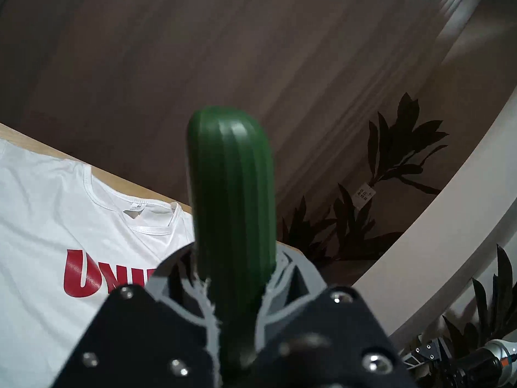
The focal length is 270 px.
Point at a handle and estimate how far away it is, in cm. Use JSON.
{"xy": [233, 199], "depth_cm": 8.4}
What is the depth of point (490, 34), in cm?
135.8
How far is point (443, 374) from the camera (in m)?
0.289
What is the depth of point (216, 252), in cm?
8.8
